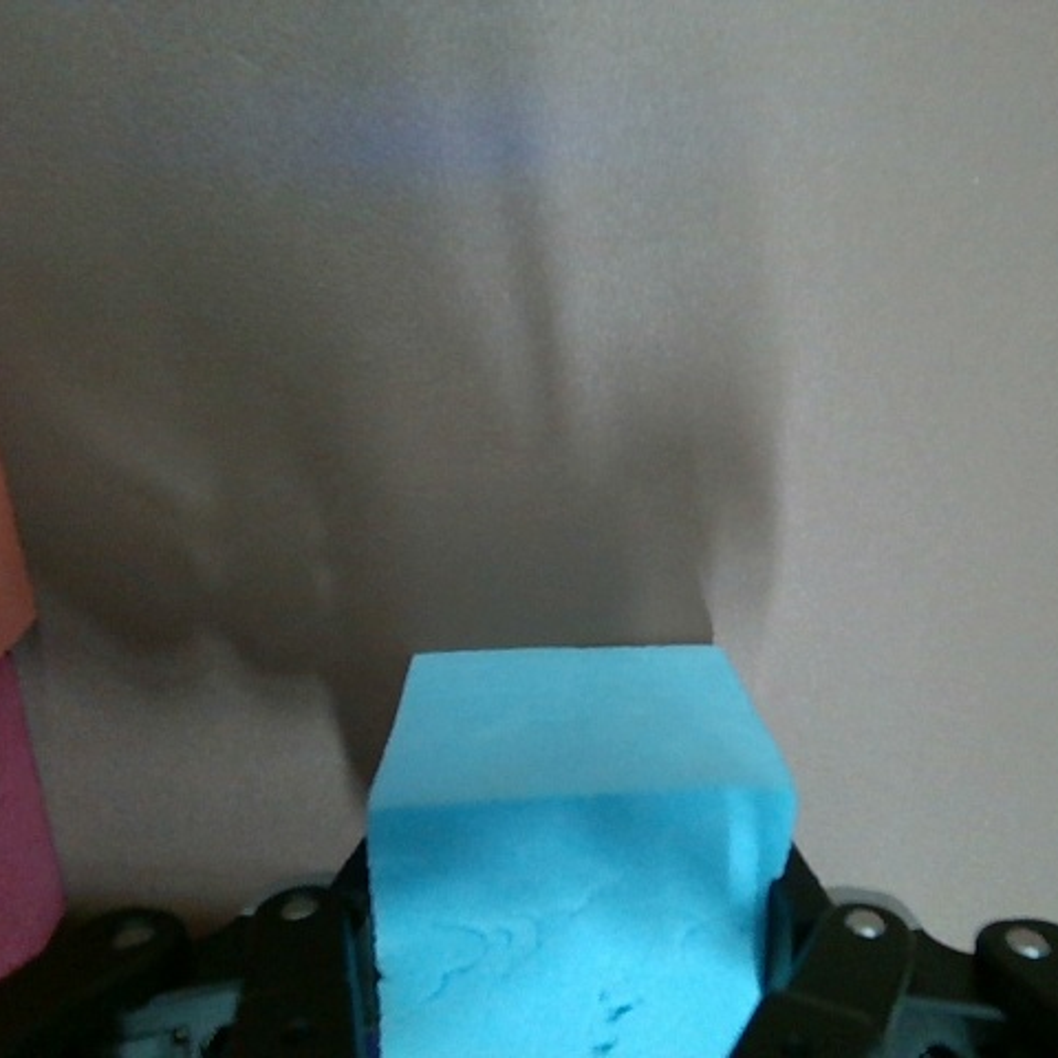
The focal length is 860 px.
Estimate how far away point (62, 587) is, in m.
0.147
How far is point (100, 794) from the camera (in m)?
0.162
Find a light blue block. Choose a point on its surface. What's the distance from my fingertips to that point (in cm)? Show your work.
Where the fingertips would meet: pixel (585, 861), depth ≈ 16.4 cm
Light blue block: pixel (580, 810), depth ≈ 11.6 cm
Ahead = object depth - fingertip depth = 11.6 - 16.4 = -4.8 cm
Right of the fingertips ≈ 0.2 cm
Down from the fingertips ≈ -2.5 cm
Distance = sqrt(ahead^2 + right^2 + down^2) = sqrt((-4.8)^2 + 0.2^2 + (-2.5)^2) = 5.4 cm
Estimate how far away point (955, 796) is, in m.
0.204
